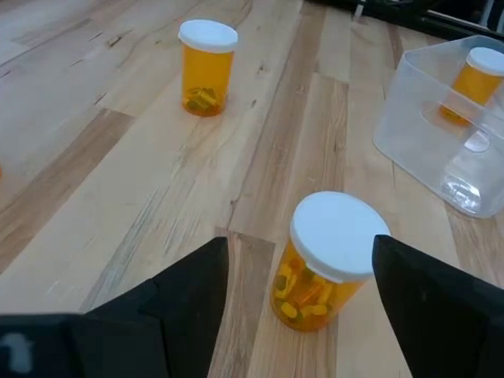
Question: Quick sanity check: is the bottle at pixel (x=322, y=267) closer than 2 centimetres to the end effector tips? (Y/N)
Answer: N

